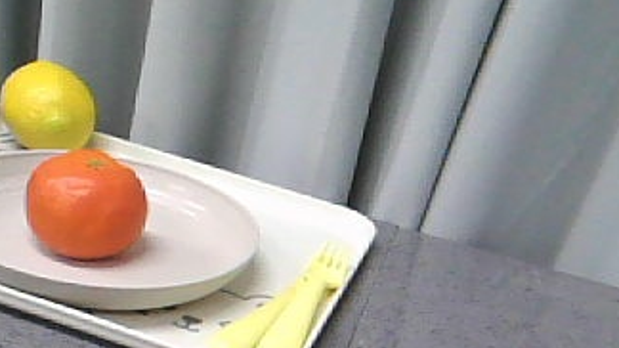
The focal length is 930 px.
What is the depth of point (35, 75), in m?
0.690
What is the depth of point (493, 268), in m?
0.693
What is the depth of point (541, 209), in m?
0.696
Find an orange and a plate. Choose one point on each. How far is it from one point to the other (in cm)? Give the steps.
Orange: at (85, 203), depth ≈ 54.2 cm
Plate: at (199, 238), depth ≈ 63.2 cm
Gap across the image ≈ 6.1 cm
Depth gap = 63.2 - 54.2 = 9.0 cm
Straight-line distance = √(gap across the image² + depth gap²) = √(6.1² + 9.0²) = 10.9 cm
